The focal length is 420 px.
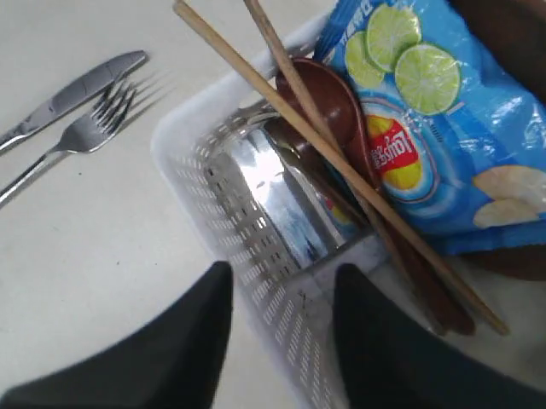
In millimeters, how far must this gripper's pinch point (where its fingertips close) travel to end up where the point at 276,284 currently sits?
103

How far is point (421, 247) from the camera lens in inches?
8.49

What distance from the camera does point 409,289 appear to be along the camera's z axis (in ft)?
0.828

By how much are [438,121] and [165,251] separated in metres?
0.188

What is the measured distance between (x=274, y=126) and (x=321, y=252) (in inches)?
2.70

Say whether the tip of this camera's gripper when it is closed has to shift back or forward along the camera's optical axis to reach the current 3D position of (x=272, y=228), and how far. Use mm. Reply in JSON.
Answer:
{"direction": "forward", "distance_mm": 96}

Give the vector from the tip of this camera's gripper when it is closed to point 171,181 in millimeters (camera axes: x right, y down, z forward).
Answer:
(-47, -36, 70)

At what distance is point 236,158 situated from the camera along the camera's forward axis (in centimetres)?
21.3

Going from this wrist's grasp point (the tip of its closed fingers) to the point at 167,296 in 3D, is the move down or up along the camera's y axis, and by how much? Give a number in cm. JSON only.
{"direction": "down", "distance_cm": 3.6}

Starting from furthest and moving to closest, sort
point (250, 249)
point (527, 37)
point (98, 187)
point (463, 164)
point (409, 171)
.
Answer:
point (98, 187) → point (250, 249) → point (409, 171) → point (463, 164) → point (527, 37)

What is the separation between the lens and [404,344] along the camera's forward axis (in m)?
0.076

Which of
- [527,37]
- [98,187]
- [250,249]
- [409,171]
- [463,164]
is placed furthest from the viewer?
[98,187]

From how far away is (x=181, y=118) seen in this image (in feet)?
0.648

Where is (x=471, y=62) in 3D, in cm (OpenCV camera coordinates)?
(7.0, -4.4, 15.0)

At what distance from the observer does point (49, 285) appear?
0.921 feet

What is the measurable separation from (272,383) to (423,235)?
130 millimetres

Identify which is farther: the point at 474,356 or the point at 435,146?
the point at 474,356

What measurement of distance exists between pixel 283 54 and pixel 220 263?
11.3 centimetres

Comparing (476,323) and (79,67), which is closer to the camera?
(476,323)

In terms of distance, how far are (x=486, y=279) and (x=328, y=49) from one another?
159 millimetres

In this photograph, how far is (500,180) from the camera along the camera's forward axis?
15.8 centimetres

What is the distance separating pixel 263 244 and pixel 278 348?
5.4 centimetres

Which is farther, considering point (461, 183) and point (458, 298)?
point (458, 298)

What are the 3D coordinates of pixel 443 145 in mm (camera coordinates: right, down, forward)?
(67, -17, 166)

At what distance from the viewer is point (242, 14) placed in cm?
28.9

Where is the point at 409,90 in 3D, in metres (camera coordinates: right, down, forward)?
(0.054, -0.038, 0.166)

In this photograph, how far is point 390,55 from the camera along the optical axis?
0.167 meters
